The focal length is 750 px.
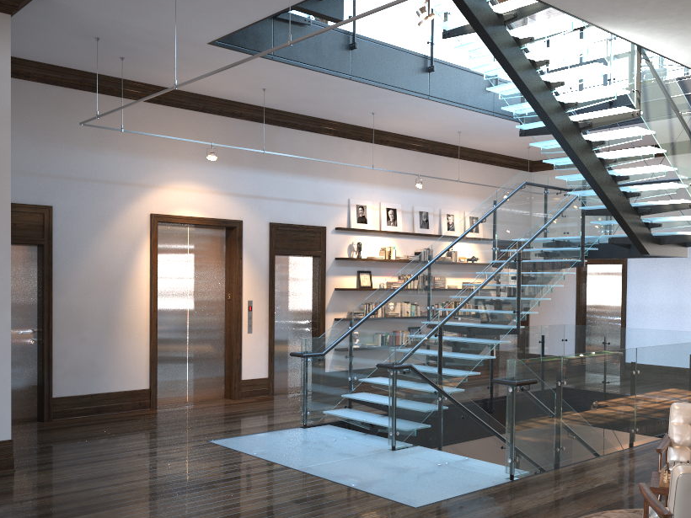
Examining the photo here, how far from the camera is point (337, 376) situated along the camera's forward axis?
9399 mm

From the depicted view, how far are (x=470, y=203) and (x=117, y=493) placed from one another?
1005 cm

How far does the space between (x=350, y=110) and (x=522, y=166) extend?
5606 mm

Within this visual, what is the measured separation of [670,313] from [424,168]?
5297 millimetres

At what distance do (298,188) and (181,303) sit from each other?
8.67 ft

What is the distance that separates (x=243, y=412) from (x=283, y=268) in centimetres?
274

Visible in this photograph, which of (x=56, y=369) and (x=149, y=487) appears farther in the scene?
(x=56, y=369)

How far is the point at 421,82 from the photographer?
1060cm

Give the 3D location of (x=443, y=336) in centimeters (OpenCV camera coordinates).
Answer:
(113, 89, 850)

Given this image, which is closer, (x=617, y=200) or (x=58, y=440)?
(x=58, y=440)

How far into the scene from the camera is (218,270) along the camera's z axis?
11.4 metres

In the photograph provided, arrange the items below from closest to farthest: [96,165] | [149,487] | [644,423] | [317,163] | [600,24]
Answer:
[149,487], [600,24], [644,423], [96,165], [317,163]

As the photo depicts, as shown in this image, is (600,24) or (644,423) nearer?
(600,24)

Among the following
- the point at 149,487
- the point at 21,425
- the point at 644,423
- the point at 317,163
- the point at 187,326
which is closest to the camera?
the point at 149,487

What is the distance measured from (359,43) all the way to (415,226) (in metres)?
4.52

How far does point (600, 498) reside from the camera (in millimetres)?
6090

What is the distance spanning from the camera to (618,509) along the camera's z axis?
225 inches

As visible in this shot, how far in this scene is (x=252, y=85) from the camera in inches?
400

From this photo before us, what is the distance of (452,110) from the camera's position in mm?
11380

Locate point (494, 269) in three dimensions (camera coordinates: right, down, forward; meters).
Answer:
(1.82, 0.13, 9.11)

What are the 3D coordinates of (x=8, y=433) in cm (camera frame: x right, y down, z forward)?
(-312, 161, 695)

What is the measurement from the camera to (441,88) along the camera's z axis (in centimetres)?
1088

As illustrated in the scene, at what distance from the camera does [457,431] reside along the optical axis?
8530 millimetres
